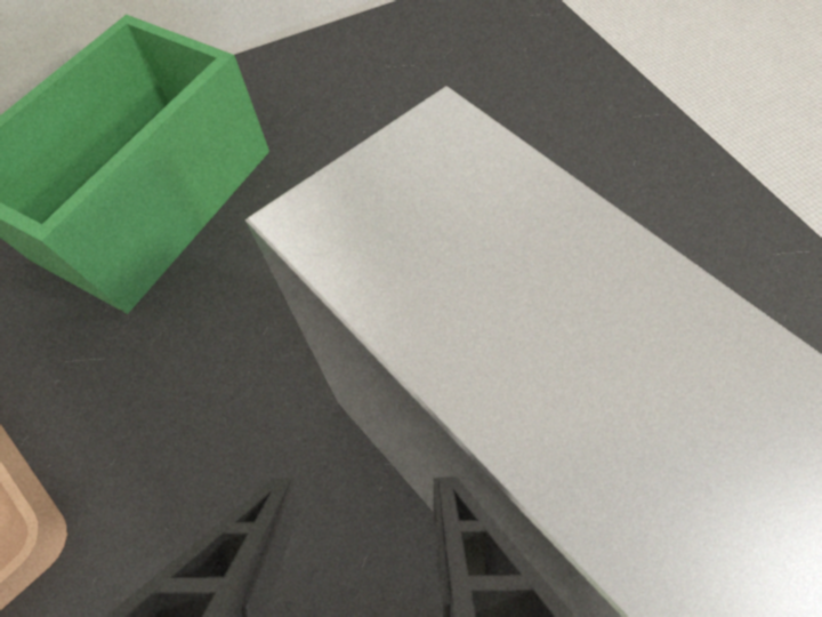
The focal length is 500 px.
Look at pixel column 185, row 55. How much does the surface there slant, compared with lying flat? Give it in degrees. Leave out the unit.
90
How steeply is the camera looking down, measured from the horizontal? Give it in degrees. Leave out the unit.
63
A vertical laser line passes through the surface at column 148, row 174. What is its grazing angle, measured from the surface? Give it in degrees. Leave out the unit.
0
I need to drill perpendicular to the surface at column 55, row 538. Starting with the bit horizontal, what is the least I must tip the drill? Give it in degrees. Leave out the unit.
0
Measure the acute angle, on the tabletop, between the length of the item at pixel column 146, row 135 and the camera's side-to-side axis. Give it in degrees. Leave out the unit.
62
